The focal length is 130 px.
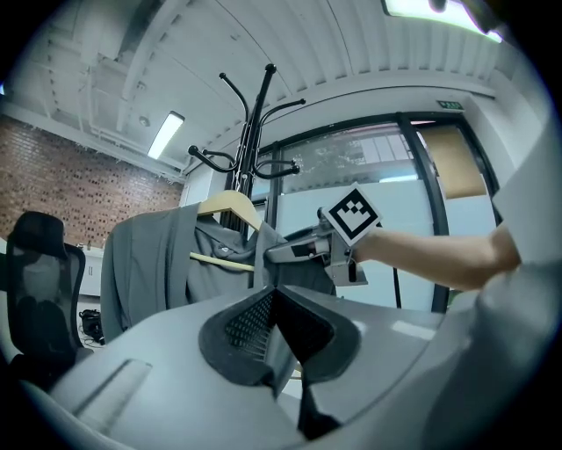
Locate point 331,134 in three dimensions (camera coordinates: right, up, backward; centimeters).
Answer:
(66.2, 110.4, -141.0)

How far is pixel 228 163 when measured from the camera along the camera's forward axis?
2168 millimetres

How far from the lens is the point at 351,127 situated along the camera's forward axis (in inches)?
50.40

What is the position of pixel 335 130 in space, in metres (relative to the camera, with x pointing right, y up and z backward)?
(0.711, 1.150, -1.371)

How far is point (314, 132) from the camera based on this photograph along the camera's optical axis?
1.471m

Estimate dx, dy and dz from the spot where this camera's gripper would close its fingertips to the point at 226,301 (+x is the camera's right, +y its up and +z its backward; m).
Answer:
(-0.043, 0.001, 0.031)

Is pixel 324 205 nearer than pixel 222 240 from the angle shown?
No

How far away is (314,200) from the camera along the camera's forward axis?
4.465 ft

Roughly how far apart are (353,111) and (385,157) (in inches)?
26.15

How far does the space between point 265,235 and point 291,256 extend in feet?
0.201

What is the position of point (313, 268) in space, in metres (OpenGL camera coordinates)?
(0.062, -0.080, -0.225)

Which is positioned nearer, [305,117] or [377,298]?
[377,298]

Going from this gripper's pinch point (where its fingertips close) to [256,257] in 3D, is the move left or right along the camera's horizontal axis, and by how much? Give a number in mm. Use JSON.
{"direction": "left", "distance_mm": 44}

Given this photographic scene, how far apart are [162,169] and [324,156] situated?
10.071ft

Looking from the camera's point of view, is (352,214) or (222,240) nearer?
(352,214)

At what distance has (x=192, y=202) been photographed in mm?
2161

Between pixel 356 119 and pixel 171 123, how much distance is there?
85.33 inches

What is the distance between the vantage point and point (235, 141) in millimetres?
1759

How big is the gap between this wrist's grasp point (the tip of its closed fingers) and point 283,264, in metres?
0.121

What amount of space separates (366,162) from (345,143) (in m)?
0.350

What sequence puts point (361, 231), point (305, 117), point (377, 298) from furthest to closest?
point (305, 117) → point (377, 298) → point (361, 231)

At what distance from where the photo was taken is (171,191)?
2397 millimetres

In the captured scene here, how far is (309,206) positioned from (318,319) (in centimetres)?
136.7

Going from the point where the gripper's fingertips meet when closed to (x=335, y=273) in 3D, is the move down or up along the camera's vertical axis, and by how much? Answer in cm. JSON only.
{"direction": "down", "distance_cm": 2.9}

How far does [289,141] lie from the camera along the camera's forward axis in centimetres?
164.6

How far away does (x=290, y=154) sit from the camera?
5.459 feet

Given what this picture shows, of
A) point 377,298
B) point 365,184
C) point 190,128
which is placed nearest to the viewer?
point 377,298
